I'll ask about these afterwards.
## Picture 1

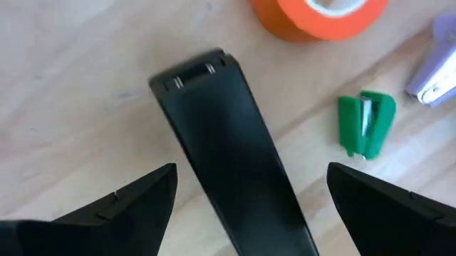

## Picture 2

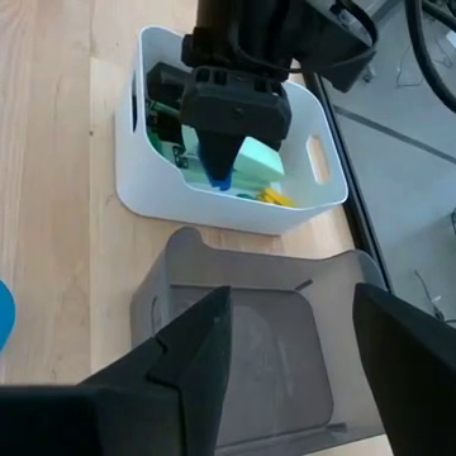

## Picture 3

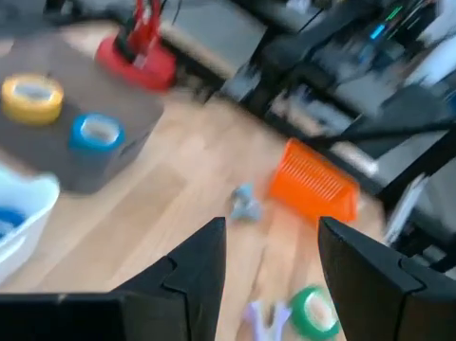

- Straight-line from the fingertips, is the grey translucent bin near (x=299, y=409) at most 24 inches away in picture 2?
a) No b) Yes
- b
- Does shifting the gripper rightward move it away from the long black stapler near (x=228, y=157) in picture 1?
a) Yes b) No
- a
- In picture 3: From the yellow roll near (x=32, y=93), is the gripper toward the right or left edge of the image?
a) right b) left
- a
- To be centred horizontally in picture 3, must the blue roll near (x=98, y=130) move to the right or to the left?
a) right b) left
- a
